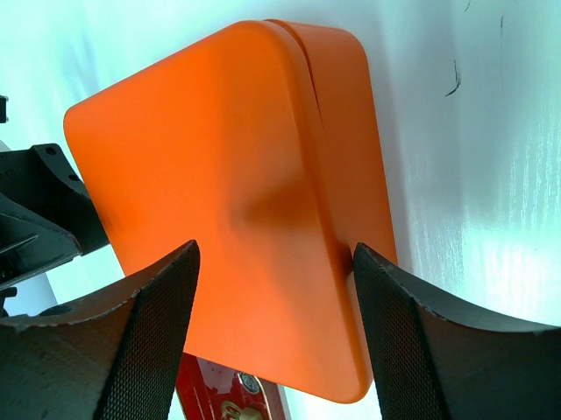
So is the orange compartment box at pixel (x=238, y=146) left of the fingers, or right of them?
Left
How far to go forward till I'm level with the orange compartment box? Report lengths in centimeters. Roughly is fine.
3 centimeters
